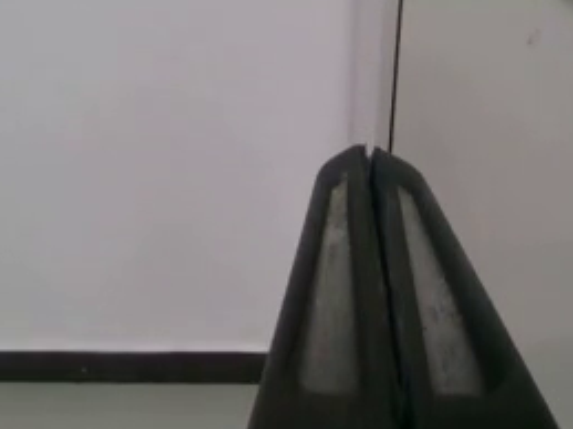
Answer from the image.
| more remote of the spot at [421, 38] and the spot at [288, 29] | The spot at [288, 29]. |
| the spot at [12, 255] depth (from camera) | 0.877 metres. |
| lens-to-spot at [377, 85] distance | 0.432 metres. |
